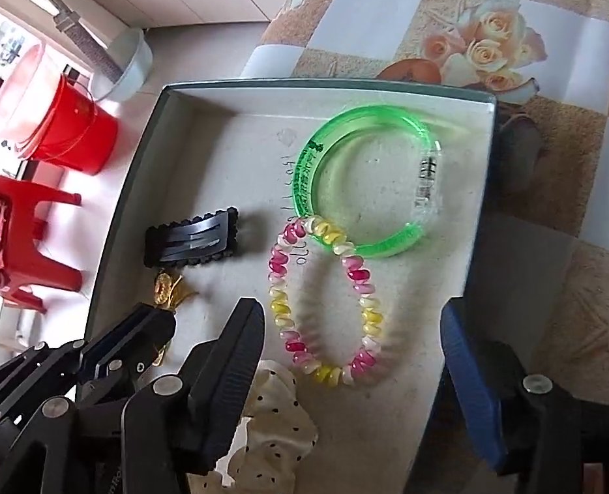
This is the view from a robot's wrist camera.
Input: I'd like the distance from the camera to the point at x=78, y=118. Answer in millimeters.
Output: around 1161 mm
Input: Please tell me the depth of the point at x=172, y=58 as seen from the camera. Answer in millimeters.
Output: around 1268 mm
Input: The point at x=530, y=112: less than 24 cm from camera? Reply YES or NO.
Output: YES
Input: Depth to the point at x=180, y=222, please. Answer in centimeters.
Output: around 24.7 cm
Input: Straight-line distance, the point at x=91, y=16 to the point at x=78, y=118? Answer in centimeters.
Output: around 42.4 cm
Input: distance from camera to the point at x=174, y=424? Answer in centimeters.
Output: around 7.5 cm
